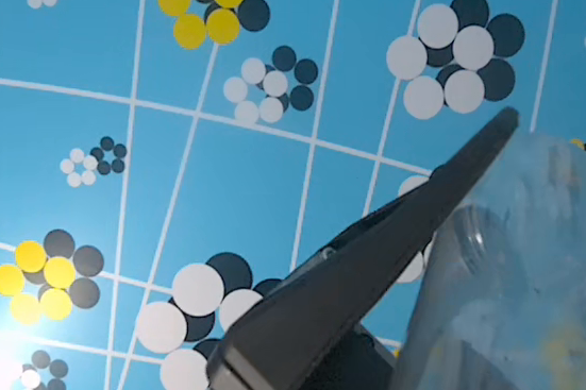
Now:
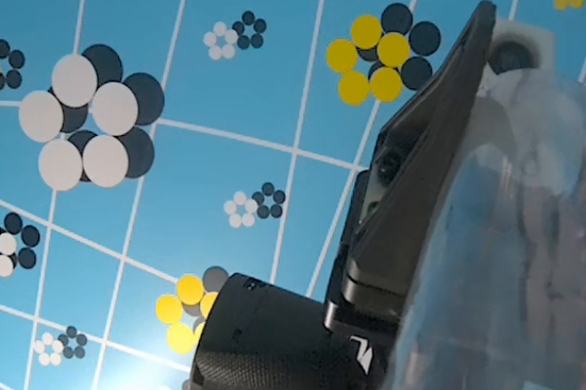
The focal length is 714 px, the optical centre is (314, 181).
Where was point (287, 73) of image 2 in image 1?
[117, 19]
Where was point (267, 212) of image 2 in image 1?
[108, 167]
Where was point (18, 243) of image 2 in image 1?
out of view
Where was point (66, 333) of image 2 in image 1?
out of view
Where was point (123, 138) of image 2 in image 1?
out of view
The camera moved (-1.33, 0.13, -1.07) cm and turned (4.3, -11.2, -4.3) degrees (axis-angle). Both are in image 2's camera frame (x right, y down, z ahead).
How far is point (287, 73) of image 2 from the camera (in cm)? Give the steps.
In image 1: (117, 19)
Lens distortion: small, but non-square pixels can throw off triangulation
Depth ≈ 65.5 cm
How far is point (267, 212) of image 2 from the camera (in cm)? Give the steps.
In image 1: (108, 167)
Lens distortion: small
With the camera's turn undone = (108, 167) rotated by (-4.3, 11.2, 4.3) degrees = (252, 211)
Shift in x = 252 − 267 = -15 px
Pixels from centre = 252 − 314 = -62 px
Depth = (focal length × move right − pixels from centre × move ahead) ÷ shift = (714 × (-1.33) − (-62) × (-1.07)) ÷ (-15) = (-949.62 − 66.34) ÷ (-15) = -1015.96 ÷ (-15) = 67.7 cm
